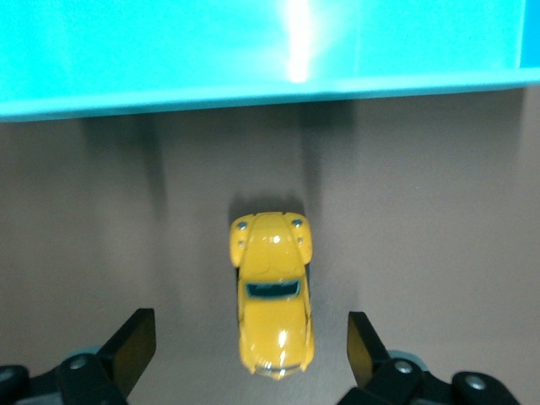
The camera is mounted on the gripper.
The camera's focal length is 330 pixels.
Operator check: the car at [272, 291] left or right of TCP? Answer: right
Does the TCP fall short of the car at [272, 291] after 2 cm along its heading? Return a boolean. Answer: false
